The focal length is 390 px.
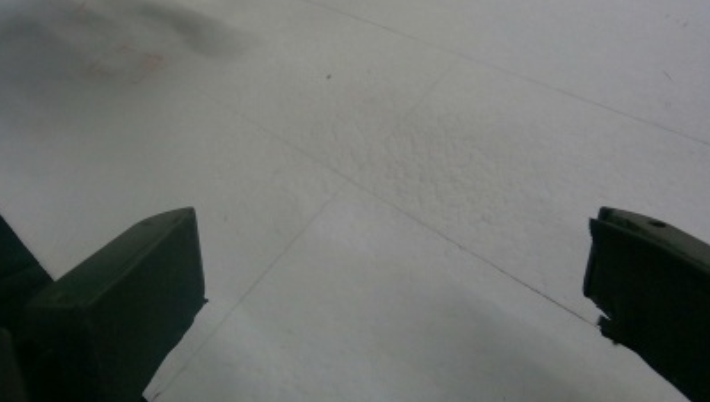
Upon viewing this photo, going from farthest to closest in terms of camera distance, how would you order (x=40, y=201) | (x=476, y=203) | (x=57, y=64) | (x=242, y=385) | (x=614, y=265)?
(x=57, y=64)
(x=40, y=201)
(x=476, y=203)
(x=242, y=385)
(x=614, y=265)

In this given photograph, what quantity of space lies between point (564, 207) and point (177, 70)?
21.8cm

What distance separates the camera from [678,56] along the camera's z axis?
0.184 metres

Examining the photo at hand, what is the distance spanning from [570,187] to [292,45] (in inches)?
6.51

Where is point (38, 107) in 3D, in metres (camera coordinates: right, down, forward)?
(-0.186, -0.055, 0.226)

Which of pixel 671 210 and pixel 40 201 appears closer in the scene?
pixel 671 210

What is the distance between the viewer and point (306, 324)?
0.142 metres

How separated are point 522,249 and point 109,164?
0.198m

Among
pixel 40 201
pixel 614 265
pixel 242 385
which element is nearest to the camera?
pixel 614 265

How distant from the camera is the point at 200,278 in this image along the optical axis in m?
0.086

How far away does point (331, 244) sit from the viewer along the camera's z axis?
15.7 cm

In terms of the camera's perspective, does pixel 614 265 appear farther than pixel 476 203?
No

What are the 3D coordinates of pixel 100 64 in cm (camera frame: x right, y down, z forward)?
(-15.9, -8.5, 24.0)

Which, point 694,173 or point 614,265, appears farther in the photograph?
point 694,173

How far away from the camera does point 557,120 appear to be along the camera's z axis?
17.4 cm

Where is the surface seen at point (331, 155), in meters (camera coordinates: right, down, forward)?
(-0.011, -0.021, 0.179)

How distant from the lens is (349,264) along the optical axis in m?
0.152

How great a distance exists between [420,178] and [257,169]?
0.248 ft

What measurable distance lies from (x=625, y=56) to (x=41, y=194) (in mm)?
296

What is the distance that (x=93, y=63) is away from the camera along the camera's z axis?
242 mm

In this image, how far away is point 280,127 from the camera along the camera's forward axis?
0.632 feet

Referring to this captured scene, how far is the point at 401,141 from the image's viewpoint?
178mm

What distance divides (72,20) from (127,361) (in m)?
0.309
